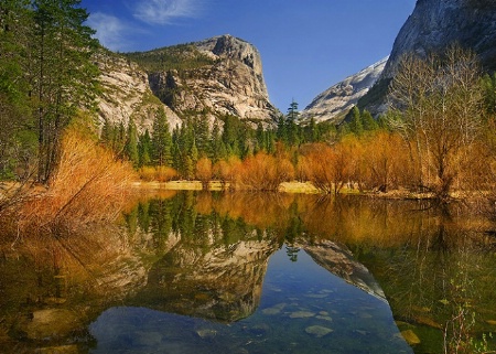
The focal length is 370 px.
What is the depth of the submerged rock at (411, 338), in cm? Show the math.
Edge pixels: (404, 330), (417, 344)
Physical size ≈ 28.6 cm
Apparent size = √((417 − 404)² + (344 − 330)²) = 19 px
Distance from the camera = focal length × physical size ÷ apparent size = 370 × 28.6 ÷ 19 = 556.9 cm
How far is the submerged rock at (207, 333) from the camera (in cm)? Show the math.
Edge pixels: (196, 332), (217, 332)
Physical size ≈ 32.6 cm
Apparent size = 217 − 196 = 21 px
Distance from the camera = focal length × physical size ÷ apparent size = 370 × 32.6 ÷ 21 = 574.4 cm
